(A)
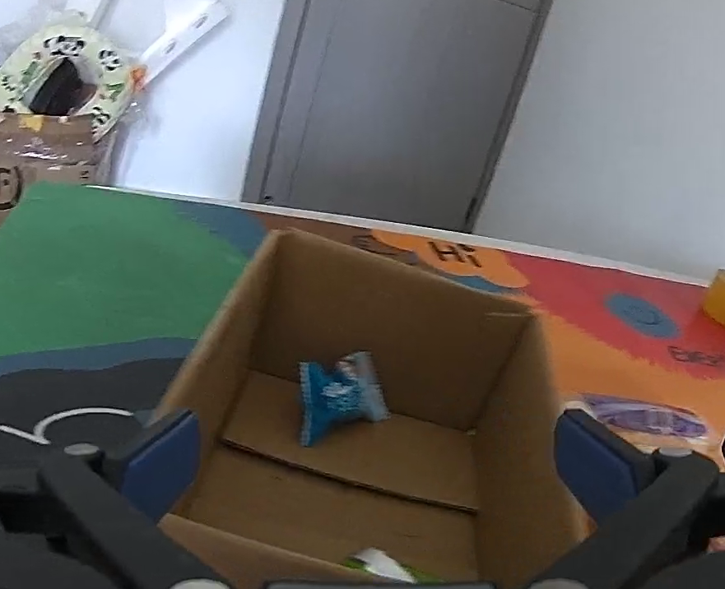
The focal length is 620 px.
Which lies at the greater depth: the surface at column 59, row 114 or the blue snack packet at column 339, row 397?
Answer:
the surface at column 59, row 114
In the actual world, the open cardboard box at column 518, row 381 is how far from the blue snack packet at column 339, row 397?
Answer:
approximately 0.098 m
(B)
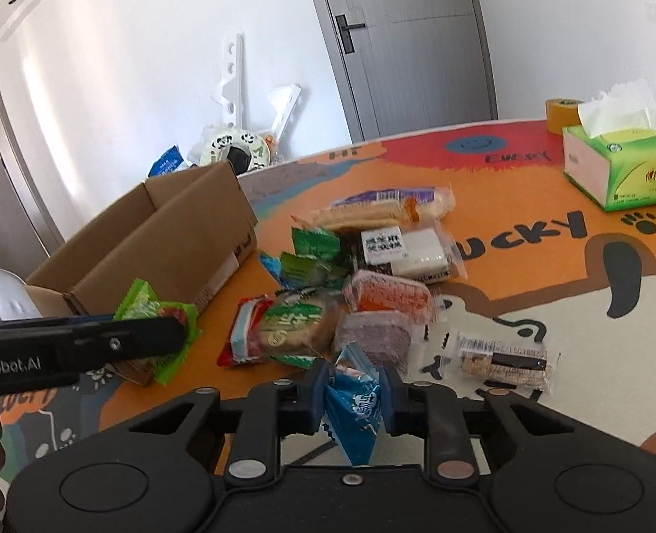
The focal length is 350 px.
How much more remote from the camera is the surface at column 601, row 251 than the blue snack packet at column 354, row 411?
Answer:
approximately 0.108 m
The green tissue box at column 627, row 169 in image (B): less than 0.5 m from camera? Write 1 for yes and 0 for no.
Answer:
1
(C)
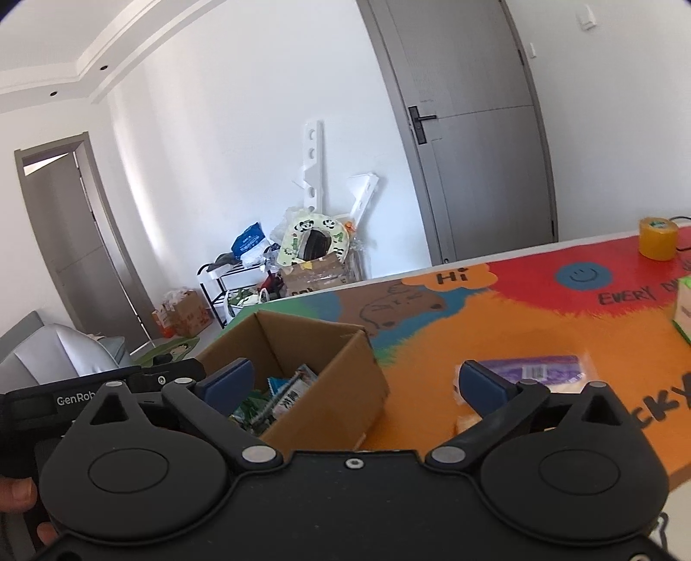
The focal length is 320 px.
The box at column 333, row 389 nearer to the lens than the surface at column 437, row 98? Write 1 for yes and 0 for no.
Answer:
1
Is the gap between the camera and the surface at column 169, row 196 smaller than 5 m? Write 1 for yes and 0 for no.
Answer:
1
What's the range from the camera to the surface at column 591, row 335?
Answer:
approximately 0.288 m
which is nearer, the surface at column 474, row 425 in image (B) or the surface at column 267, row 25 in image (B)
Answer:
the surface at column 474, row 425 in image (B)
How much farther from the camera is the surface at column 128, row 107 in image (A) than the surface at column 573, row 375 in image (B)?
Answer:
1.401 m
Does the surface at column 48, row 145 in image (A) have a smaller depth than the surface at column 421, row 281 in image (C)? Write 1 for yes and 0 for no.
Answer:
0
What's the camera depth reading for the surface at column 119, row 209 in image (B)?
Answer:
approximately 0.368 m
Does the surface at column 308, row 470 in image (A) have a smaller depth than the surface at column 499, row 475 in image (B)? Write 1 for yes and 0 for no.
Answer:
0
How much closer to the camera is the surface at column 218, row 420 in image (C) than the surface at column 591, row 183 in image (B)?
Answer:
0.208 m
